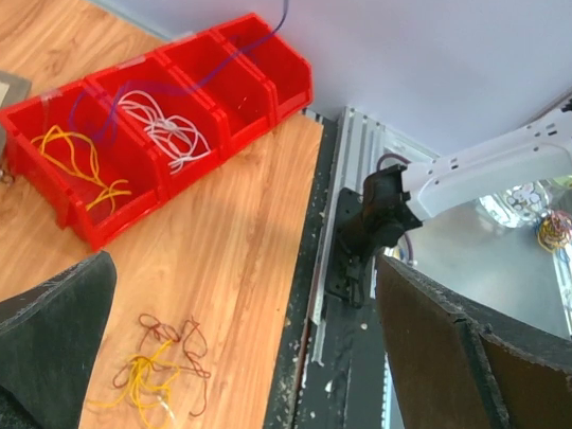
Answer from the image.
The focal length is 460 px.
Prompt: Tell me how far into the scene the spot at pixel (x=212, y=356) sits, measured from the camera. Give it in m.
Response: 0.531 m

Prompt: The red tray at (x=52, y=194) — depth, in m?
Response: 0.497 m

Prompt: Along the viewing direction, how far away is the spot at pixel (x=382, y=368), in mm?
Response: 630 mm

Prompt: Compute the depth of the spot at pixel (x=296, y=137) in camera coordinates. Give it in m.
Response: 0.797 m

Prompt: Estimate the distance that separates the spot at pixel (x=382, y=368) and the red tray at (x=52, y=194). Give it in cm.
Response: 47.5 cm

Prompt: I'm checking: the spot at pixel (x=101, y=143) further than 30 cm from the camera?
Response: yes

